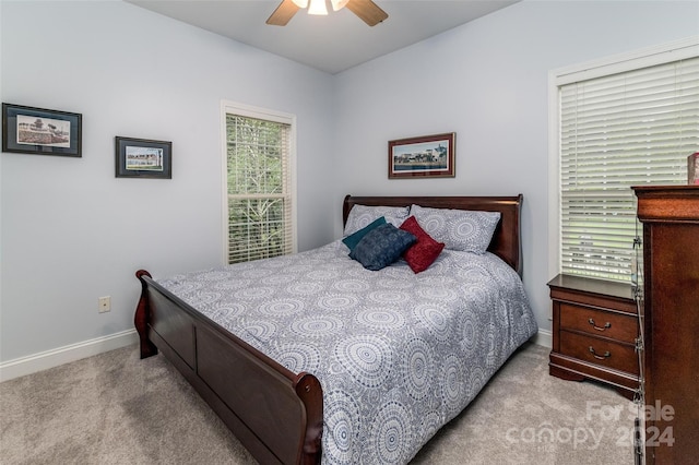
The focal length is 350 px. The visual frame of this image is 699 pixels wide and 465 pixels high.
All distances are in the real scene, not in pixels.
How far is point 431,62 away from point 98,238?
10.9ft

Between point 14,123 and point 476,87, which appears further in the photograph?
point 476,87

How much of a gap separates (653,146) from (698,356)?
7.25ft

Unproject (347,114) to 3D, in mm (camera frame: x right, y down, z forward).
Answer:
(-20, -1449, 4246)

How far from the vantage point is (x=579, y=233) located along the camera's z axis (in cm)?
264

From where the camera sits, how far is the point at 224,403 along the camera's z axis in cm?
161

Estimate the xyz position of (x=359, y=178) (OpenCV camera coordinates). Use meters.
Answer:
(0.12, -0.65, 4.15)

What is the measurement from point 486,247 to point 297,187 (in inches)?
87.9

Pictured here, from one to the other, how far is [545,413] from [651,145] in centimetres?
187

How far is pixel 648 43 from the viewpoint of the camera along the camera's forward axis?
2270 millimetres

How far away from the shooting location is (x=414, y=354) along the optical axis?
58.8 inches

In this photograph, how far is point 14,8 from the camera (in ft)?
7.59

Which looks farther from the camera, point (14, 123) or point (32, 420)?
point (14, 123)

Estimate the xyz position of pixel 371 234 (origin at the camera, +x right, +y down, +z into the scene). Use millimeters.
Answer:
(187, 14, 2896)

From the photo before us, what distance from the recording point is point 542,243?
2789 millimetres

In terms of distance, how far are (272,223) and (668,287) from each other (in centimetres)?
360

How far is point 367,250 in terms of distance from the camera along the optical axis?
2.76 m

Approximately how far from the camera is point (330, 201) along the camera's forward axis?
14.5 ft

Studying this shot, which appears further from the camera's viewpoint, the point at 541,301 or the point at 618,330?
the point at 541,301

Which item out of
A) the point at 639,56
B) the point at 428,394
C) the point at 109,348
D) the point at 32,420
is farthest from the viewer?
the point at 109,348

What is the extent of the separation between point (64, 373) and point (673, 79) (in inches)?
179

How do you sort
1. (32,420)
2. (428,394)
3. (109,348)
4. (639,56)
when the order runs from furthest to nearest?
(109,348), (639,56), (32,420), (428,394)

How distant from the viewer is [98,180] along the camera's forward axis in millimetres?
2688
